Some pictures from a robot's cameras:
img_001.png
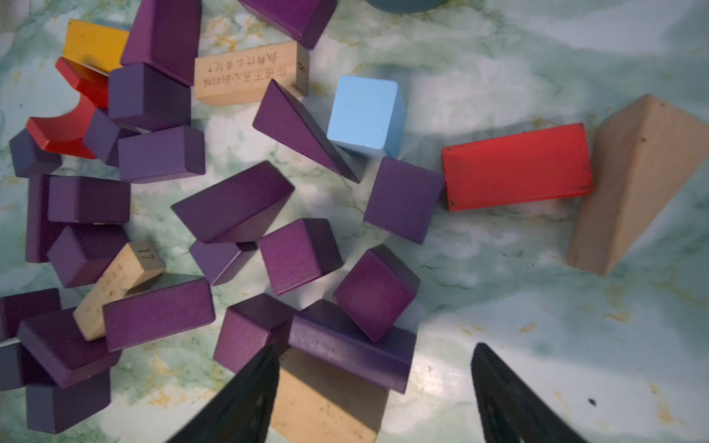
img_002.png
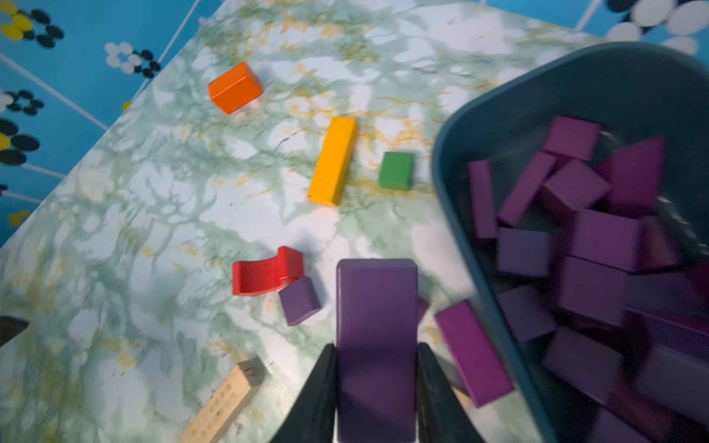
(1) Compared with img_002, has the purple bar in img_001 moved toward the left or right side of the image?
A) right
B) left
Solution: B
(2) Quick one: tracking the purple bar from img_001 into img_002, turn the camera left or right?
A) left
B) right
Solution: B
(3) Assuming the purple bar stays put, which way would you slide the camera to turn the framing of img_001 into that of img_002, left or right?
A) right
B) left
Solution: B
